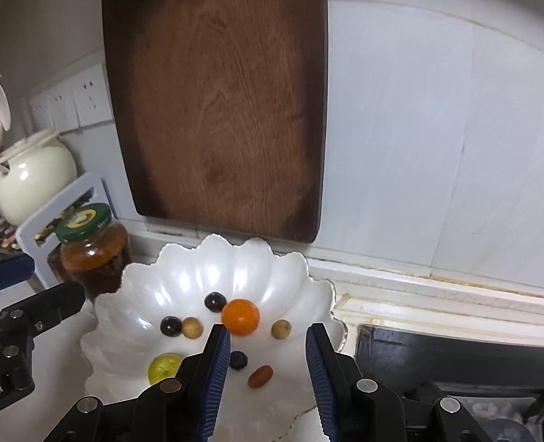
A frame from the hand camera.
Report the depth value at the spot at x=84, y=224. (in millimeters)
around 294 millimetres
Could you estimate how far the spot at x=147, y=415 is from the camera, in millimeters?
around 56 millimetres
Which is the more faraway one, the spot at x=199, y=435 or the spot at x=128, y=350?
the spot at x=128, y=350
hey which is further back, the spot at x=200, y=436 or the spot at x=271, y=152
the spot at x=271, y=152
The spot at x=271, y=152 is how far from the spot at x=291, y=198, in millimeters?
around 53 millimetres
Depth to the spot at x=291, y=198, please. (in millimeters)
around 299 millimetres
